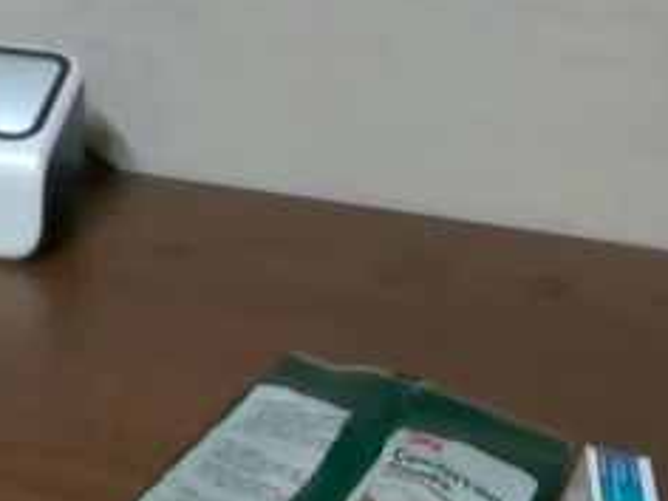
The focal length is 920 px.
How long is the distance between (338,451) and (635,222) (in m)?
0.328

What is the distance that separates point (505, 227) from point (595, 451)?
30.9cm

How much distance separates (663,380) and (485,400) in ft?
0.339

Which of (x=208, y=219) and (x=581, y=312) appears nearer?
(x=581, y=312)

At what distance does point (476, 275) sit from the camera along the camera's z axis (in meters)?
0.553

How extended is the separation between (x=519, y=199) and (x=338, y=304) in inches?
7.01

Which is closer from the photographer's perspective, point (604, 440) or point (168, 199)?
point (604, 440)

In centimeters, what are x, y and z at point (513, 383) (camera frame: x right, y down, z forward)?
(8.8, 6.6, 45.3)

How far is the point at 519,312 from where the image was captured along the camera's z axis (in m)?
0.520

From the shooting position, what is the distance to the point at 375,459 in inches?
14.36

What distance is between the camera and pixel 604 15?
560mm

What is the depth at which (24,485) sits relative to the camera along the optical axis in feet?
1.128

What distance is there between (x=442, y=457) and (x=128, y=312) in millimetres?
186

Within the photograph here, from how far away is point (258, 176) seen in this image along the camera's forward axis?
2.064ft

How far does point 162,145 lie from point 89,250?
128 millimetres

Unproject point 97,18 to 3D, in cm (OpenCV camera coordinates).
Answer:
(-15.2, -14.8, 59.0)

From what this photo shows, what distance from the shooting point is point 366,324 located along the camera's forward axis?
19.13 inches

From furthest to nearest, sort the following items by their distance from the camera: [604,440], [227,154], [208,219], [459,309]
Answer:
1. [227,154]
2. [208,219]
3. [459,309]
4. [604,440]

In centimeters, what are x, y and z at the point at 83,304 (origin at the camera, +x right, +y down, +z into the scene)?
(-13.0, 2.8, 46.8)

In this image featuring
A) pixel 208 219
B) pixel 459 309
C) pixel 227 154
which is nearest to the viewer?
pixel 459 309

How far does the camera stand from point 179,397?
40.8 centimetres

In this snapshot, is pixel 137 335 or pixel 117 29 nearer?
pixel 137 335

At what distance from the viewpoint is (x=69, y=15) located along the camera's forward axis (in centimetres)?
59.1
